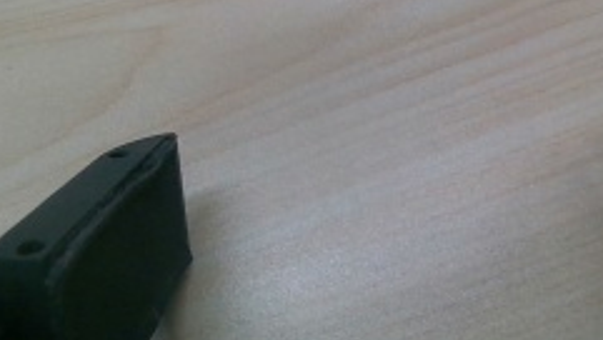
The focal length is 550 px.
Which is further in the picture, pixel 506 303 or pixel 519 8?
pixel 519 8

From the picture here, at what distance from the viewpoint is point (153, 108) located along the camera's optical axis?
0.149 m

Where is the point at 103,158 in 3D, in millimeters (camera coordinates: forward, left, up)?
(91, 31, 2)

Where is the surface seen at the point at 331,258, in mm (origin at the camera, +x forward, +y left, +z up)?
(127, -7, -20)

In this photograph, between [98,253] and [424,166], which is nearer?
[98,253]

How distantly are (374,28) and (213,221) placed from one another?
0.229 ft

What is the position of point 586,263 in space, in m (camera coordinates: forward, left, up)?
(0.121, -0.066, -0.022)

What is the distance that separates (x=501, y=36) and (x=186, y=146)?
0.092m

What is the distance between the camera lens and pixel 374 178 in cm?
13.4

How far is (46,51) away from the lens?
160mm

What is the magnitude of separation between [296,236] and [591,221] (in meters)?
0.070

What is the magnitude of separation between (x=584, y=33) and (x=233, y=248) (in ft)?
0.372

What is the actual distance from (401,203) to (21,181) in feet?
0.311

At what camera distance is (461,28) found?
0.150m

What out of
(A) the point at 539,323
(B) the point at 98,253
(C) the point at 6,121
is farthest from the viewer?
(C) the point at 6,121

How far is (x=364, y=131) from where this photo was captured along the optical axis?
0.140 meters

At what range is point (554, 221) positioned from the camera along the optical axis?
0.125 metres

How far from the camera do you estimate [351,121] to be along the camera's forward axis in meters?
0.141

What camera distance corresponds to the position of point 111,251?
7.6 centimetres

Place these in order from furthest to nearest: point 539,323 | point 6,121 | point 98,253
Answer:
1. point 6,121
2. point 539,323
3. point 98,253

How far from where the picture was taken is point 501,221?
12.7 centimetres

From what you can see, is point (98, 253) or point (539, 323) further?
point (539, 323)
